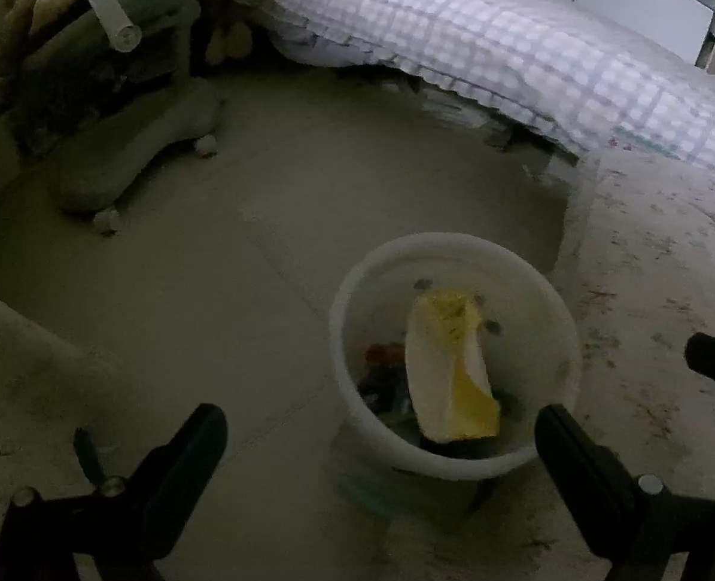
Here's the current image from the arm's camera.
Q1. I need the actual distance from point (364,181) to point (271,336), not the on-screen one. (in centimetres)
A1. 40.9 cm.

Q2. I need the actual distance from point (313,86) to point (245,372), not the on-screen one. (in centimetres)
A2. 96.8 cm.

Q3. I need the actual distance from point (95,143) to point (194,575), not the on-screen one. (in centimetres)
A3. 98.4 cm.

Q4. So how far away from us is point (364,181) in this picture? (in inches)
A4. 31.0 in.

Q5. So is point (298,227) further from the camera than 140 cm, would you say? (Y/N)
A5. N.

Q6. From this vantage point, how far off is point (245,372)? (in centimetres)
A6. 52.9 cm.

